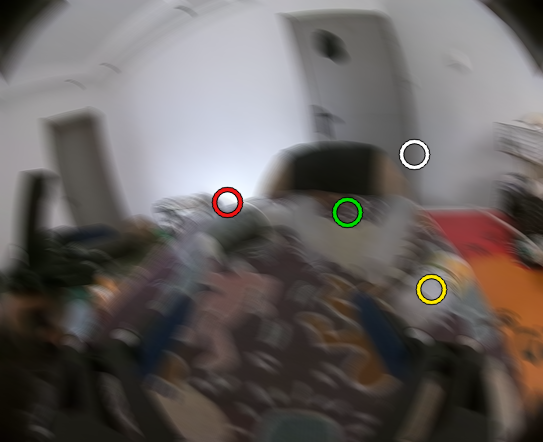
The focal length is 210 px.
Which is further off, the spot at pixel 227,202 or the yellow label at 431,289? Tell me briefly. The spot at pixel 227,202.
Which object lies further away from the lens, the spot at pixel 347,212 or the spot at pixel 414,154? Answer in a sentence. It's the spot at pixel 414,154.
